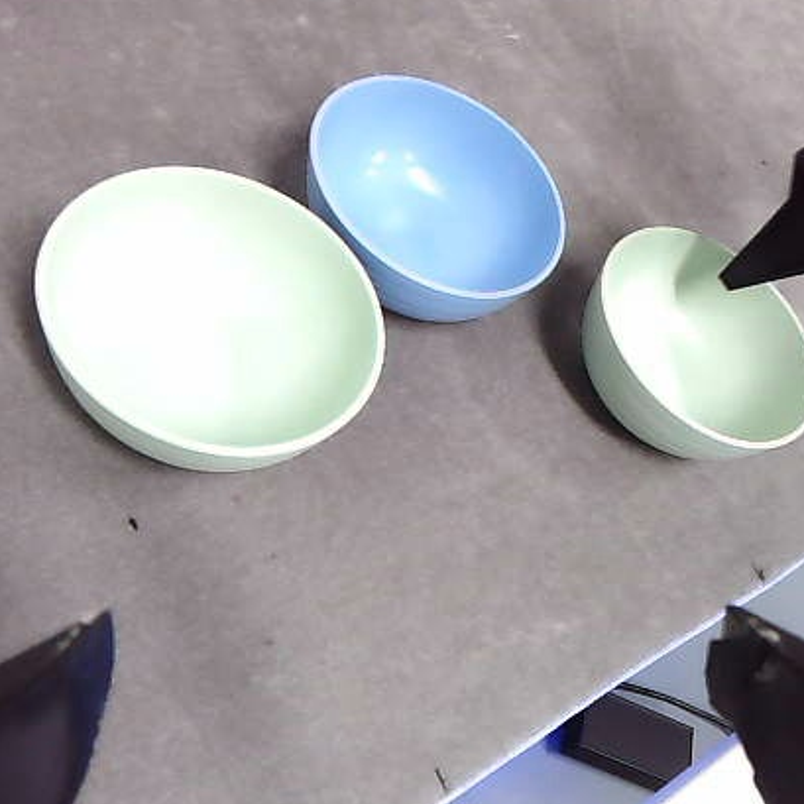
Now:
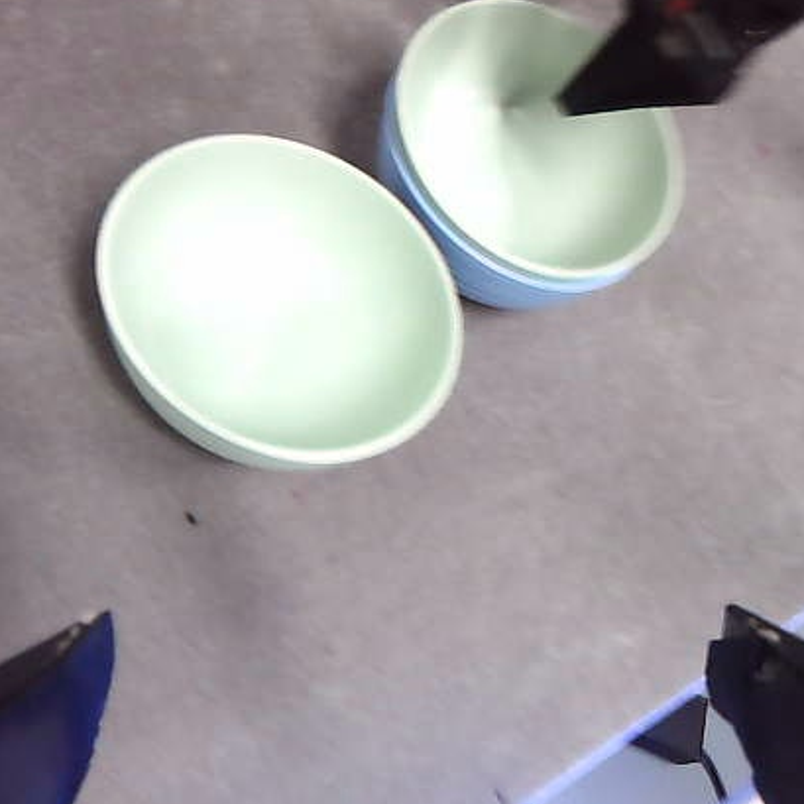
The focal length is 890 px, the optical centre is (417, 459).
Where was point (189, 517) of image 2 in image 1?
[130, 522]
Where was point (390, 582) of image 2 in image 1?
[328, 578]
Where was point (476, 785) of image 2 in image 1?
[416, 765]
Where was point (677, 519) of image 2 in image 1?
[610, 514]
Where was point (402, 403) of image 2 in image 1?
[329, 406]
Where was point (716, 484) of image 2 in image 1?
[648, 481]
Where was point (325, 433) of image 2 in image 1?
[259, 437]
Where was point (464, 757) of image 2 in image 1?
[404, 741]
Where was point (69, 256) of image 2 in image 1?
[14, 286]
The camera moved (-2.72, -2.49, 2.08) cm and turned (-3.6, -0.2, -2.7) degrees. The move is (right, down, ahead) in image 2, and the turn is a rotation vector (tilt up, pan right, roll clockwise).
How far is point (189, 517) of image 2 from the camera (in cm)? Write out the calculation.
Match in image 1: (130, 522)
Lens distortion: small
Corrected for the turn = (130, 522) rotated by (3.6, 0.2, 2.7) degrees = (133, 452)
Disparity in y = 452 - 517 = -65 px
Pixels from centre = 452 - 459 = -7 px
Depth = (focal length · move down - pixels from centre · move ahead) / disparity = (890 · (-2.49) - (-7) · 2.08) / (-65) = (-2216.1 - (-14.56)) / (-65) = -2201.54 / (-65) = 33.9 cm
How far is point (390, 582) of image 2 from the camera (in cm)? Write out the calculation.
Match in image 1: (328, 578)
Lens distortion: small
Corrected for the turn = (328, 578) rotated by (3.6, 0.2, 2.7) degrees = (328, 517)
Disparity in y = 517 - 582 = -65 px
Pixels from centre = 517 - 459 = 58 px
Depth = (focal length · move down - pixels from centre · move ahead) / disparity = (890 · (-2.49) - 58 · 2.08) / (-65) = (-2216.1 - 120.64) / (-65) = -2336.74 / (-65) = 35.9 cm
